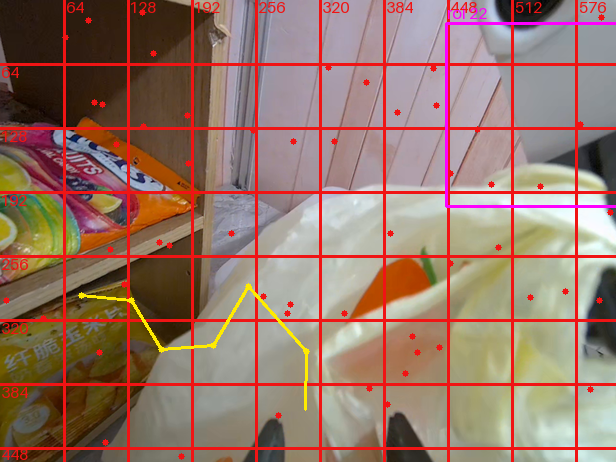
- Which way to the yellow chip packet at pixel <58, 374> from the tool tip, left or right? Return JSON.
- {"value": "left"}
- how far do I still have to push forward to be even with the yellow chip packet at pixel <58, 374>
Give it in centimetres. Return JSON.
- {"value_cm": 13.9}
